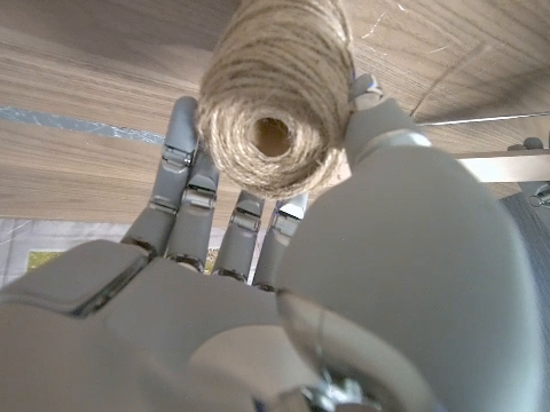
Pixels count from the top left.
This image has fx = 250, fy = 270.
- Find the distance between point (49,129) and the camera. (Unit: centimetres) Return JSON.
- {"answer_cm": 23.1}
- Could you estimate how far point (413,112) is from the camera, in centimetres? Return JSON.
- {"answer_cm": 30.8}
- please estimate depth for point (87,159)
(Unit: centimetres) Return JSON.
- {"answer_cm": 27.8}
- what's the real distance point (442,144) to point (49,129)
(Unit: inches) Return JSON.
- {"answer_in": 19.1}
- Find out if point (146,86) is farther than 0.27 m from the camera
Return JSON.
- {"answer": false}
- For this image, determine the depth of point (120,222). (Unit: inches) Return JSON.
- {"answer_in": 17.4}
